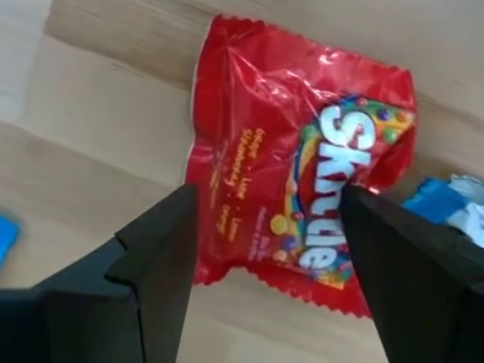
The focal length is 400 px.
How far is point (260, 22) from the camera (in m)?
0.107
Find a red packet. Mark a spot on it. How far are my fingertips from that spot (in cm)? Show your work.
Where the fingertips would meet: at (283, 207), depth ≈ 10.9 cm
Red packet: at (304, 107), depth ≈ 10.4 cm
Ahead = object depth - fingertip depth = 10.4 - 10.9 = -0.5 cm
Right of the fingertips ≈ 0.5 cm
Down from the fingertips ≈ -2.7 cm
Straight-line distance = √(ahead² + right² + down²) = √((-0.5)² + 0.5² + (-2.7)²) = 2.8 cm
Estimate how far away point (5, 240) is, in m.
0.129
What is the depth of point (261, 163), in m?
0.108
